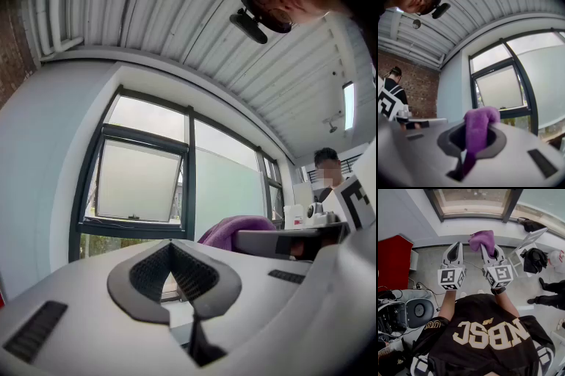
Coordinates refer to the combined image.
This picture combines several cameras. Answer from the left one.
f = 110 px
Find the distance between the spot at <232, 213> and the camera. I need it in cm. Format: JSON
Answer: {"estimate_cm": 139.5}
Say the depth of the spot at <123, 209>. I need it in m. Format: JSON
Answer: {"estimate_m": 0.958}
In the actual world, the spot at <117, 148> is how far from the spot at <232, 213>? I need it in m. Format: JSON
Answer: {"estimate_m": 1.510}
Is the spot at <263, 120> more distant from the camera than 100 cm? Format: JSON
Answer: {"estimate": true}
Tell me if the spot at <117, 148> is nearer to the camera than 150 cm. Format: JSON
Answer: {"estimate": true}
